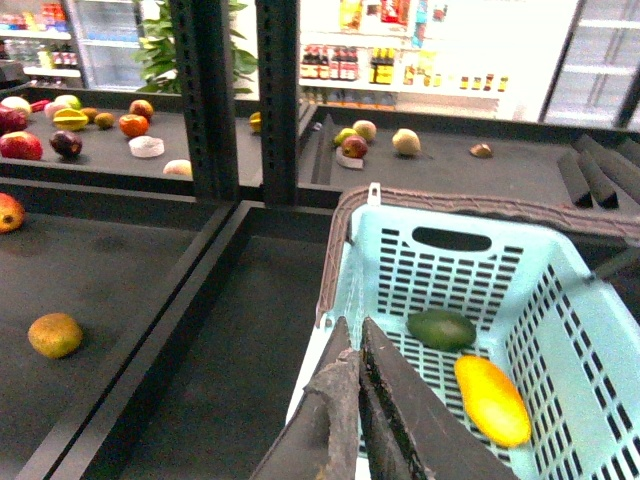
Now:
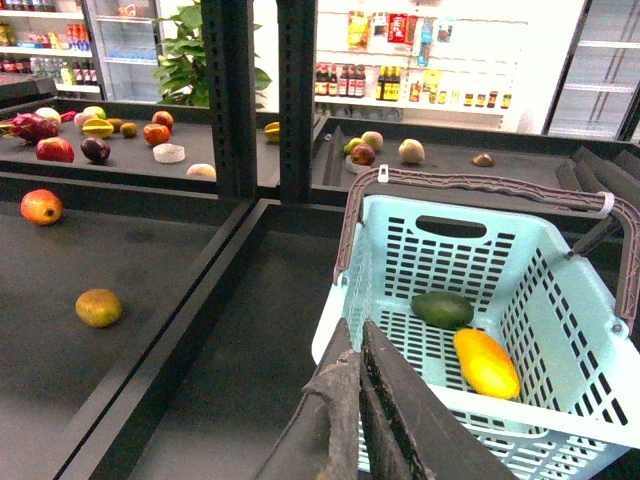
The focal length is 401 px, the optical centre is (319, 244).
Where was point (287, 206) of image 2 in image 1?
[271, 209]
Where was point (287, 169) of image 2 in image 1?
[270, 169]
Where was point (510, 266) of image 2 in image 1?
[517, 283]
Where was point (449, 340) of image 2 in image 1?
[449, 365]
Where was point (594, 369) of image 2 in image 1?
[626, 429]
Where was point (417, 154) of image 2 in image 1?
[412, 146]
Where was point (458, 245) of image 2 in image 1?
[459, 259]
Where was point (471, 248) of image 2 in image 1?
[474, 263]
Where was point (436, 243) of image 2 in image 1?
[435, 257]
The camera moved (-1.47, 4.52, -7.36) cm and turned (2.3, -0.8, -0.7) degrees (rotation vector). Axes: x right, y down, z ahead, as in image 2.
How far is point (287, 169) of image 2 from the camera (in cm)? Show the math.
In image 1: (270, 169)
Lens distortion: small
Corrected for the turn = (270, 169) rotated by (-2.3, 0.8, 0.7) degrees = (277, 185)
Shift in y = 185 − 169 = 16 px
Pixels from centre = 185 − 244 = -59 px
Depth = (focal length × move down − pixels from centre × move ahead) / shift = (401 × 4.52 − (-59) × (-7.36)) / 16 = (1812.52 − 434.24) / 16 = 1378.28 / 16 = 86.1 cm
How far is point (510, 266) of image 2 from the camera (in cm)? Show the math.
In image 1: (517, 283)
Lens distortion: small
Corrected for the turn = (517, 283) rotated by (-2.3, 0.8, 0.7) degrees = (524, 302)
Shift in y = 302 − 266 = 36 px
Pixels from centre = 302 − 244 = 58 px
Depth = (focal length × move down − pixels from centre × move ahead) / shift = (401 × 4.52 − 58 × (-7.36)) / 36 = (1812.52 − (-426.88)) / 36 = 2239.4 / 36 = 62.2 cm
